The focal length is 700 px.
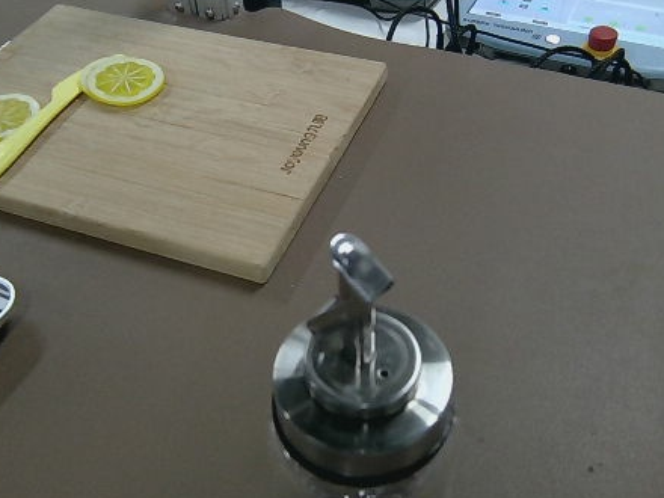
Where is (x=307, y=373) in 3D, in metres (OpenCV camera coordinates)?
(-0.007, 0.034, 0.190)

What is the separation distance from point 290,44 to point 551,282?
324 millimetres

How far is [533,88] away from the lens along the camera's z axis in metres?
0.566

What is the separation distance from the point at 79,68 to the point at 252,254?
0.270 m

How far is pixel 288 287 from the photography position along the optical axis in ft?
1.421

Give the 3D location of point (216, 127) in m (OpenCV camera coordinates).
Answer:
(-0.086, -0.091, 0.521)

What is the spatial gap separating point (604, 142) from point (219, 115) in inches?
11.36

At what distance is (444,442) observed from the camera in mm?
196

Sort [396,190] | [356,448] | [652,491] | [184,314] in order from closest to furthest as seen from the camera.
1. [356,448]
2. [652,491]
3. [184,314]
4. [396,190]

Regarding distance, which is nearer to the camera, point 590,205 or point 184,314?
point 184,314

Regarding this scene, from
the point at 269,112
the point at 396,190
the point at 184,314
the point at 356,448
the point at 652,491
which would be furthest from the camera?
the point at 269,112

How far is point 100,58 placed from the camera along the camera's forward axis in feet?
1.947

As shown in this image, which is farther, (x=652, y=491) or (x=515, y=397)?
(x=515, y=397)

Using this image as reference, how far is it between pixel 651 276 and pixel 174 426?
0.295 metres

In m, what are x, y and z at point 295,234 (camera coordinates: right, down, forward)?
(-0.024, -0.009, 0.463)

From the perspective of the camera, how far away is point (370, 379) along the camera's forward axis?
186 mm

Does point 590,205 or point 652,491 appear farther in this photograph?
point 590,205

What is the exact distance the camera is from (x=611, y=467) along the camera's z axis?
0.344 meters

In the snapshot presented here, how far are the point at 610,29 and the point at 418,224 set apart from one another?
1.312ft

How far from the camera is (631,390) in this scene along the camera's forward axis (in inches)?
14.71

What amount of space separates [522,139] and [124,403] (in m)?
0.336

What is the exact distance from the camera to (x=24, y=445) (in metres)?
0.366

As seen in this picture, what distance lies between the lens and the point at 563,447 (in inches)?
13.90
